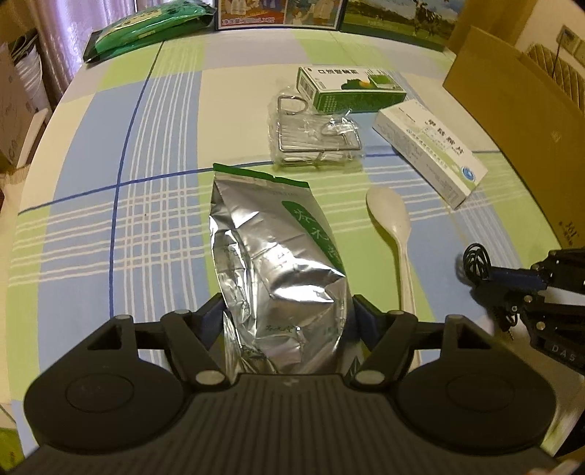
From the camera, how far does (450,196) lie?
226 millimetres

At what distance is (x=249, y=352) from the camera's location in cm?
11.8

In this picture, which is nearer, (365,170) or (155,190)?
(155,190)

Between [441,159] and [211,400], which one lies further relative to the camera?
[441,159]

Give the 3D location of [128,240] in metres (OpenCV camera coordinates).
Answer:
(-0.120, 0.005, 0.176)

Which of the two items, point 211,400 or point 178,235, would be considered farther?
point 178,235

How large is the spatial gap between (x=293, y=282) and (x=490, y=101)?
0.392m

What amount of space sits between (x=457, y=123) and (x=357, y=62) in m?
0.170

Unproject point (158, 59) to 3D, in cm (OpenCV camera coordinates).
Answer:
(-18.7, -24.5, 29.3)

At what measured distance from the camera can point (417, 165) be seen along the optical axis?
0.791 feet

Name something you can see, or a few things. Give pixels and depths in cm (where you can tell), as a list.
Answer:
- cable (475, 259)
- silver foil bag (271, 256): 12.9 cm

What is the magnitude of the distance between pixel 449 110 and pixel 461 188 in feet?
0.620

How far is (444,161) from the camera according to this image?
224mm

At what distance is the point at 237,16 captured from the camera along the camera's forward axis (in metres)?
0.333

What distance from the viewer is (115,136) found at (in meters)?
0.220

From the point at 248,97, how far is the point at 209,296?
210 millimetres

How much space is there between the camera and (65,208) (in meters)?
0.178

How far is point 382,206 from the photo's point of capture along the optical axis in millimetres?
209
